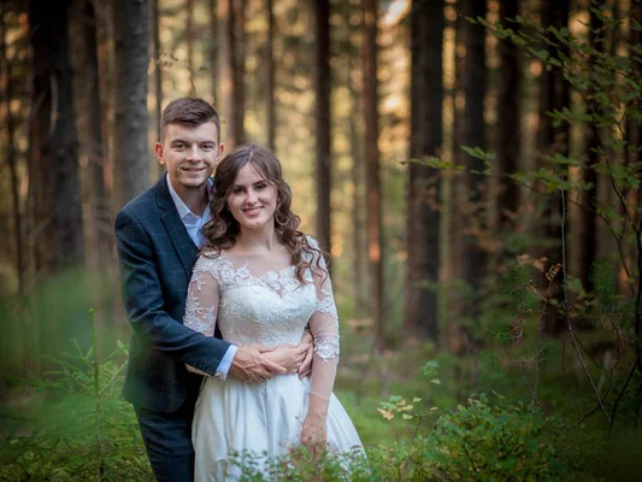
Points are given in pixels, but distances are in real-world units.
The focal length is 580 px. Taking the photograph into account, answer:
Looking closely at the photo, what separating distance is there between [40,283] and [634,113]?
21.6ft

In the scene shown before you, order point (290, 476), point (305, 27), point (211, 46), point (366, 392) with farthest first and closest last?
1. point (305, 27)
2. point (211, 46)
3. point (366, 392)
4. point (290, 476)

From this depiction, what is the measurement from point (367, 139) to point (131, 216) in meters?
9.01

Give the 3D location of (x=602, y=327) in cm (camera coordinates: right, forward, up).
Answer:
(183, 377, -56)

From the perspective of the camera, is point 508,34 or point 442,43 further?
point 442,43

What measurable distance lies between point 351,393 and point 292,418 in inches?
205

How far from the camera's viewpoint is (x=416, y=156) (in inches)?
418

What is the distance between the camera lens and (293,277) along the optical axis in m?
3.21

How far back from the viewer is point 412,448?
3415 millimetres

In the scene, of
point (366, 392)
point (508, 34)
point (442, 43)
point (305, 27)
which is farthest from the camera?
point (305, 27)

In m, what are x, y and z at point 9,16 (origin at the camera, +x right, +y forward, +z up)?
(-4.80, 9.01, 3.46)

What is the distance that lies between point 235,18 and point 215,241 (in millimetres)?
9815

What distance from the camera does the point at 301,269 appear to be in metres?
3.23

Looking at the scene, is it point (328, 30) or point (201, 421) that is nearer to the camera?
point (201, 421)

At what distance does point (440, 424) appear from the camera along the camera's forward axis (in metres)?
3.26

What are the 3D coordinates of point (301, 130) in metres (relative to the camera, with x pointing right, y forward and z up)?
(-0.71, 21.38, 4.05)

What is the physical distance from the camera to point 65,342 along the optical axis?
237 inches

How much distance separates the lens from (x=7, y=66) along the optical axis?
8.01 m

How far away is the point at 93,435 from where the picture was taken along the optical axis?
12.5ft

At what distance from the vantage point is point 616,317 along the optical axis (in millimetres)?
3662

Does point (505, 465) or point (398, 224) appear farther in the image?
point (398, 224)

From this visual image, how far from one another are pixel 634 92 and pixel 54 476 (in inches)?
177

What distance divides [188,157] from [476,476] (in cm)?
230
